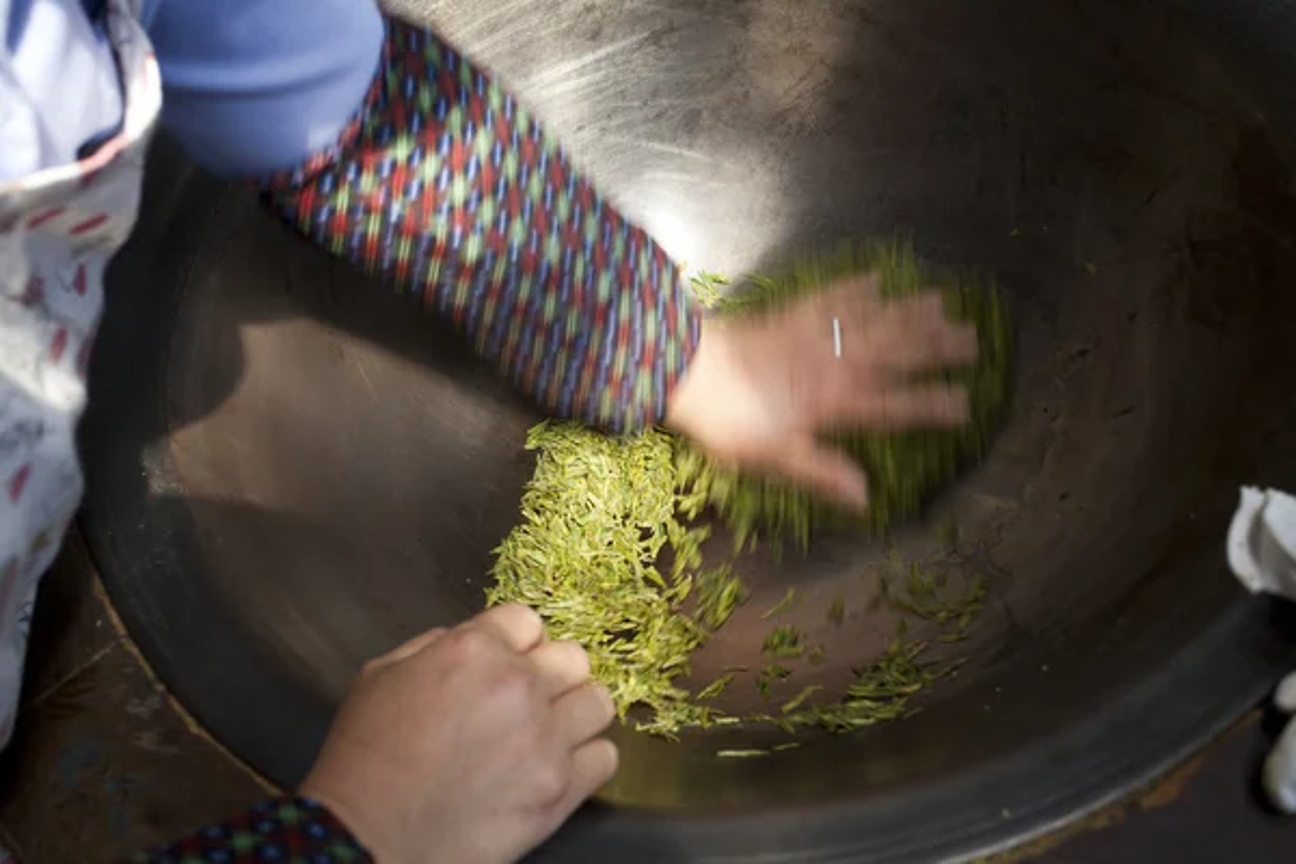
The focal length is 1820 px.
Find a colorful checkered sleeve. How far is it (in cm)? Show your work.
Pixel: (500, 236)
Edges: (361, 115), (672, 387)
Size in the image = √((672 − 361)² + (387 − 115)²) = 413 px
Actual size ≈ 22.0 cm
Distance = focal length × actual size ÷ size in the image = 1820 × 22.0 ÷ 413 = 96.9 cm
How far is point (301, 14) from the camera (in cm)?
86.2
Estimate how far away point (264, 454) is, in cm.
95.4
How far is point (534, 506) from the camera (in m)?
1.066
